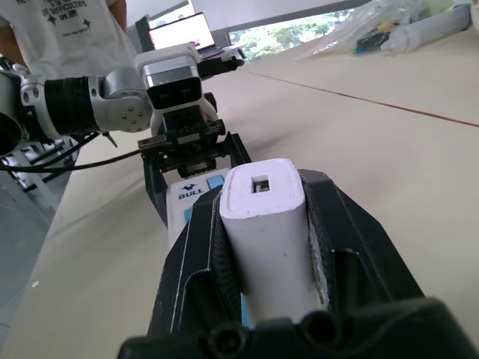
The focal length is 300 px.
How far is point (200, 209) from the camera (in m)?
0.080
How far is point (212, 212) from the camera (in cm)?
7.8
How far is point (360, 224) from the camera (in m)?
0.066
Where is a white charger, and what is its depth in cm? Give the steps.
Location: (263, 213)
Edges: (234, 248), (308, 237)
Span in pixels = √((308 − 234)² + (248 − 237)²) = 75 px
True span ≈ 1.9 cm
Depth = focal length × true span / span in pixels = 300 × 1.9 / 75 = 7.6 cm
